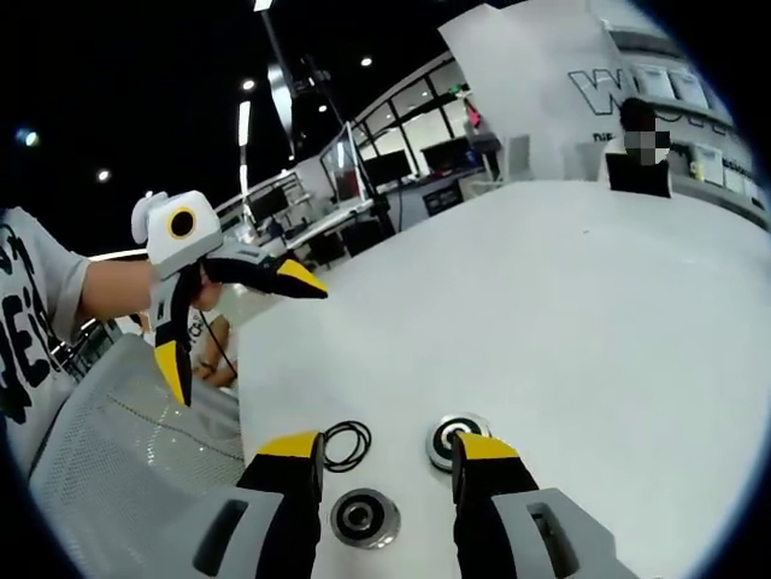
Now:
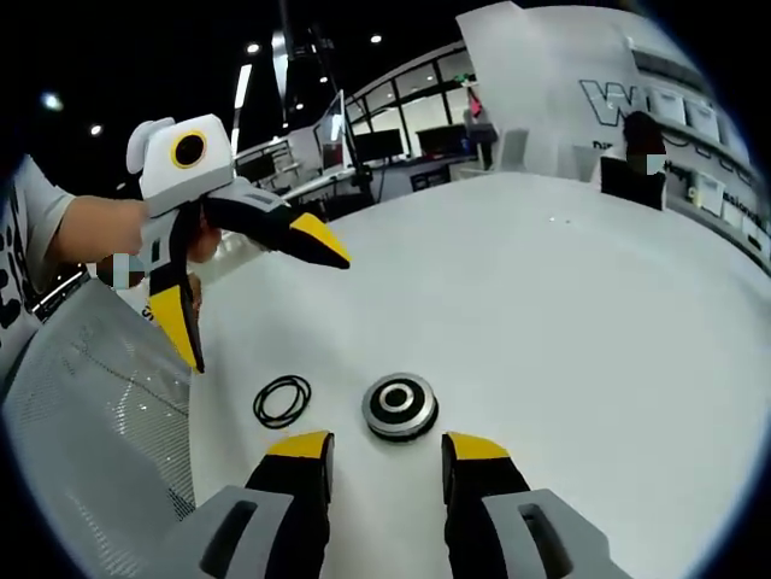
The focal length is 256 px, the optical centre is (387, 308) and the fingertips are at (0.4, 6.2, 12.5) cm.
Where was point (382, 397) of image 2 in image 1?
[443, 436]
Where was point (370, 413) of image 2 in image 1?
[433, 450]
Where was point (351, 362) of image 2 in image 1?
[387, 396]
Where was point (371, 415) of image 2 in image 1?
[434, 452]
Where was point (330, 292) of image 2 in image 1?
[359, 326]
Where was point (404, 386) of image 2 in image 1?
[460, 424]
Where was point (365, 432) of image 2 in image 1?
[429, 468]
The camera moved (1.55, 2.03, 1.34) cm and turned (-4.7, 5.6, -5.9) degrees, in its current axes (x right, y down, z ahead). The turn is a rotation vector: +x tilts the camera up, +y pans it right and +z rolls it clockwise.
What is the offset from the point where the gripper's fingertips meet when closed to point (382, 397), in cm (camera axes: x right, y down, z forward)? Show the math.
In image 1: (443, 436)
Lens distortion: too large to triangulate
Estimated depth: about 14.1 cm
Right of the camera: about -0.3 cm
Down from the camera: about 5.1 cm
From the fingertips = (right, down, depth) - fingertips = (-0.3, 5.1, 14.1) - (0.4, 6.2, 12.5) = (-0.7, -1.1, 1.6) cm
Between the fingers? no
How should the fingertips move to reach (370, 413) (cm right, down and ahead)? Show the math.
In image 1: (433, 450)
Lens distortion: too large to triangulate
Estimated depth: about 13.6 cm
Right of the camera: about -1.0 cm
Down from the camera: about 5.9 cm
From the fingertips = (right, down, depth) - fingertips = (-1.0, 5.9, 13.6) - (0.4, 6.2, 12.5) = (-1.4, -0.3, 1.1) cm
Between the fingers? maybe
